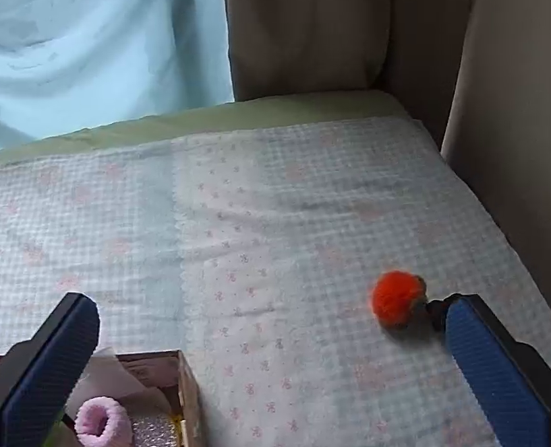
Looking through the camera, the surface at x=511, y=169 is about 30.6 in away.
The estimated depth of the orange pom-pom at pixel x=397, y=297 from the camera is 20.2 in.
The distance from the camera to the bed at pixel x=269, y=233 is 26.0 in.
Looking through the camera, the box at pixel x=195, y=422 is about 16.2 in away.
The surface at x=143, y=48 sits 38.2 in from the camera.
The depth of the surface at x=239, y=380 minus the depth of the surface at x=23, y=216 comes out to -7.5 in.
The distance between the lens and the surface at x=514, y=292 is 21.7 in.
